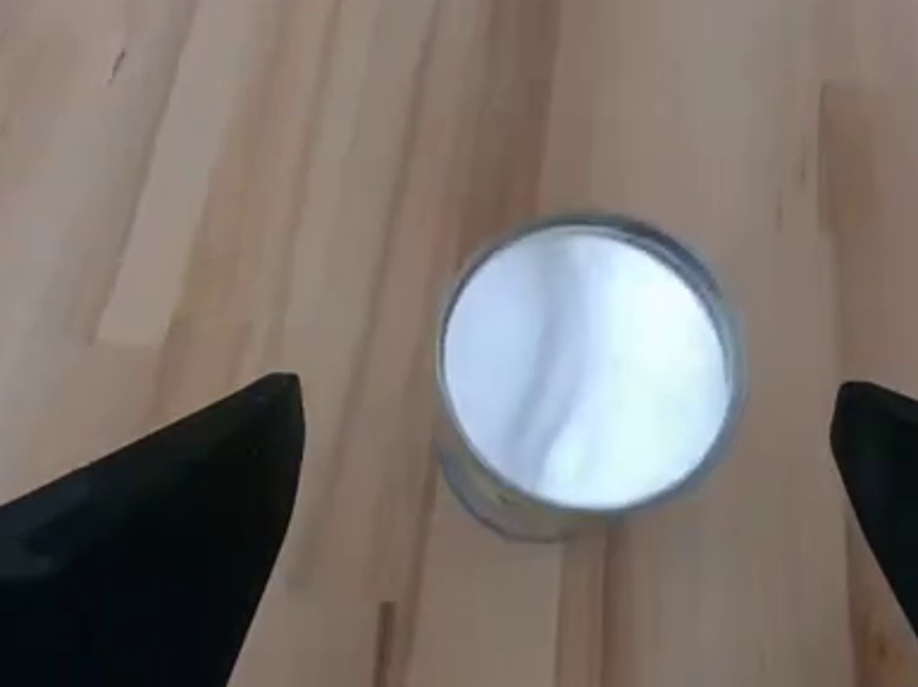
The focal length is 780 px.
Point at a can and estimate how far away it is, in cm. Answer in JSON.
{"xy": [590, 337], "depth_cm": 17.3}
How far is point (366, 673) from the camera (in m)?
0.23
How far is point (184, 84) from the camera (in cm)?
29.5
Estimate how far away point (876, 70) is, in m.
0.33
